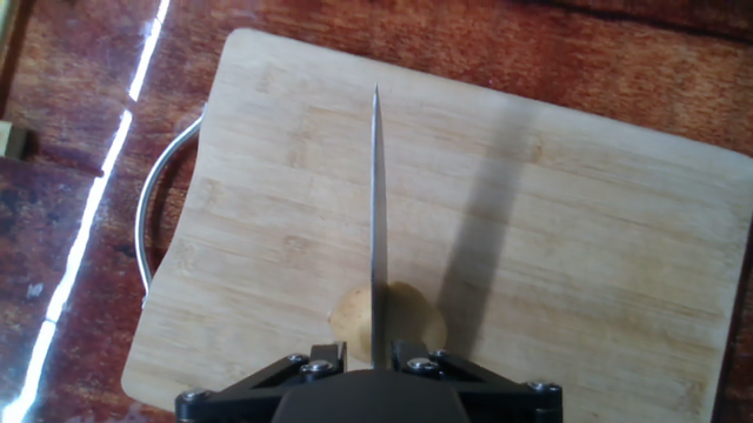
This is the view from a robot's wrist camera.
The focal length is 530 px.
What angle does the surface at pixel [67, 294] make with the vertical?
90 deg

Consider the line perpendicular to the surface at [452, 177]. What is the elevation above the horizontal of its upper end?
90 deg

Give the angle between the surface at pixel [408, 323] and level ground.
46 deg

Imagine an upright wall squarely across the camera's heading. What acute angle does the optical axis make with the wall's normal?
84 deg

